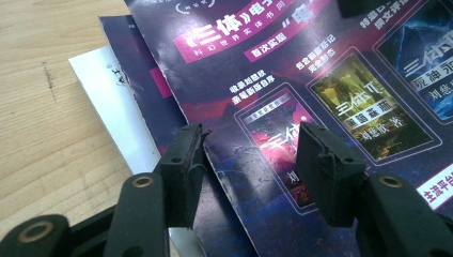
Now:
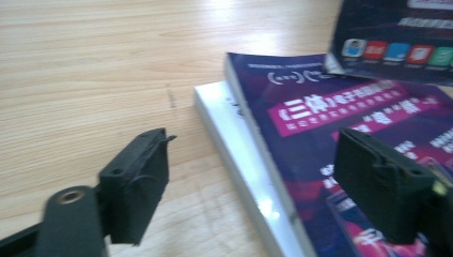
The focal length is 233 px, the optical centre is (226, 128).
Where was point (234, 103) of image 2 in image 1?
[116, 69]
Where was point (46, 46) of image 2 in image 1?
out of view
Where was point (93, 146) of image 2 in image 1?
out of view
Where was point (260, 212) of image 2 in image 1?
hidden
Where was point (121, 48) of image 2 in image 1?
out of view
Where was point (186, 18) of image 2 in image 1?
out of view
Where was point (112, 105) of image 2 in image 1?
out of view
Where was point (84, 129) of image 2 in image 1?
out of view
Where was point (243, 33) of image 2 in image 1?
out of view
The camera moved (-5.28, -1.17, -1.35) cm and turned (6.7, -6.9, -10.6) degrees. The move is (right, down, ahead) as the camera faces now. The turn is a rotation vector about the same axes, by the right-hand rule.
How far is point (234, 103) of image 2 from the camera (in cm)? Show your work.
Same point in image 1: (116, 69)
Lens distortion: small
With the camera's turn undone = (116, 69) rotated by (-6.7, 6.9, 10.6) degrees = (160, 84)
Disparity in x = 160 - 234 = -74 px
Pixels from centre = 160 - 226 = -66 px
Depth = (focal length * move right - pixels from centre * move ahead) / disparity = (233 * (-5.28) - (-66) * (-1.35)) / (-74) = (-1230.24 - 89.1) / (-74) = -1319.34 / (-74) = 17.8 cm
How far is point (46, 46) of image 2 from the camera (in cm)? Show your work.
Same point in image 1: out of view, so can't triangulate
Depth ≈ 22.1 cm
